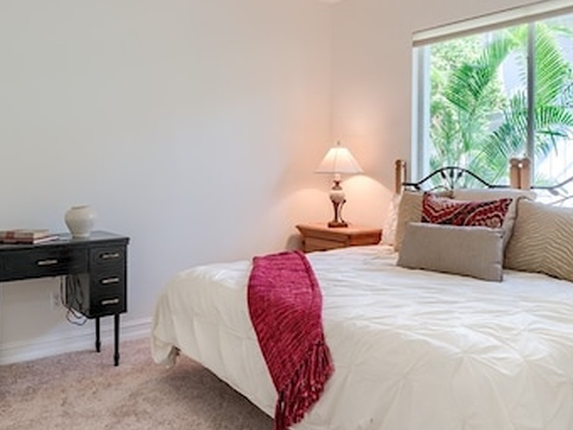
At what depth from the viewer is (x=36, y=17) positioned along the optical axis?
3319mm

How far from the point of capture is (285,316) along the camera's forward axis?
2226 mm

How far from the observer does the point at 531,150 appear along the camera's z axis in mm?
3647

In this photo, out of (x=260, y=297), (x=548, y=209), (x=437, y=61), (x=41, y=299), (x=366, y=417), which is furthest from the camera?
(x=437, y=61)

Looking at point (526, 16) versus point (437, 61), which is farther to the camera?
point (437, 61)

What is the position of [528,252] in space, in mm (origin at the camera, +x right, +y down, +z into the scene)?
(1233, 183, 2863)

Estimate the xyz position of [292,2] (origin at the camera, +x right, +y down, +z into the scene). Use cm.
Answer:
(5, -178, 452)

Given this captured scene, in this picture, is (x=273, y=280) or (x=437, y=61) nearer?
(x=273, y=280)

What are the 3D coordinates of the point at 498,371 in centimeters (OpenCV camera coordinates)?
(59, 43, 158)

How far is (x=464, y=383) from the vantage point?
1569mm

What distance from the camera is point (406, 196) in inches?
139

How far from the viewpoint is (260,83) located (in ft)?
14.3

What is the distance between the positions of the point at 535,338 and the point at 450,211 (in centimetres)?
141

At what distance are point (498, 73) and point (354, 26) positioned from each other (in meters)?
1.34

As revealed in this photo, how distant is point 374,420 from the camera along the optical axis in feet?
5.95

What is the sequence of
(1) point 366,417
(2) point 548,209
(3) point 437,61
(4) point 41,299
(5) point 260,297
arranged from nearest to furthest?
1. (1) point 366,417
2. (5) point 260,297
3. (2) point 548,209
4. (4) point 41,299
5. (3) point 437,61

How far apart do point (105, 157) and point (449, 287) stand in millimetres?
2343

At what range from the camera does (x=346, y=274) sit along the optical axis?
283 cm

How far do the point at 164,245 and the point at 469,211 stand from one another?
6.83 ft

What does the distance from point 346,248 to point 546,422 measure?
2.47m

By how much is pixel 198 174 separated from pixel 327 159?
1059 millimetres

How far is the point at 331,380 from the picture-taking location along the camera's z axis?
1.99m
